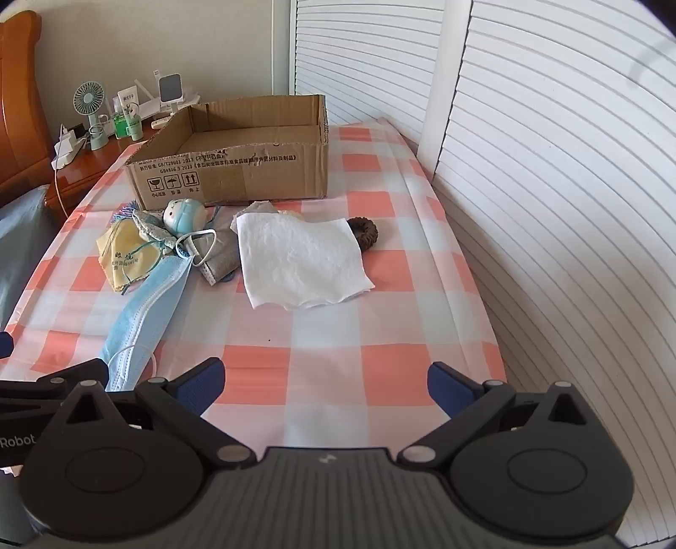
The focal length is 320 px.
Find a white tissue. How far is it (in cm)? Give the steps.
Pixel: (294, 262)
Edges: (241, 264), (360, 251)
Size in the image = √((360 − 241)² + (264 − 251)²) = 120 px
Actual size ≈ 11.4 cm
Depth = focal length × actual size / size in the image = 320 × 11.4 / 120 = 30.4 cm
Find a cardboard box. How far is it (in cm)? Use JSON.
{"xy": [233, 151], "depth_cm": 31.6}
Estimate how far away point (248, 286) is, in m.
0.256
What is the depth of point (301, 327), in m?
0.265
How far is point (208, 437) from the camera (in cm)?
5.9
